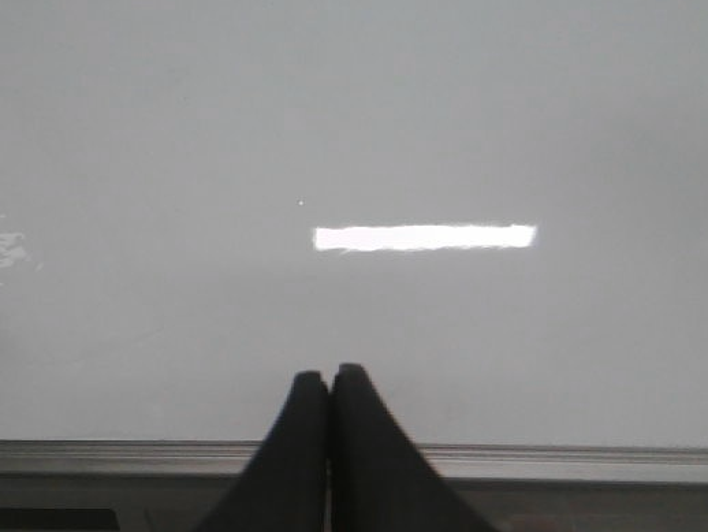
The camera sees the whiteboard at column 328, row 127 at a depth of 0.36 metres.
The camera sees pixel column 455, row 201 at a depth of 0.36 metres.
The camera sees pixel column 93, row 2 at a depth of 0.37 metres.
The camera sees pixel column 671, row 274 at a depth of 0.36 metres.
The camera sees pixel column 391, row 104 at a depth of 0.36 metres.
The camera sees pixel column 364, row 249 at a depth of 0.36 metres.
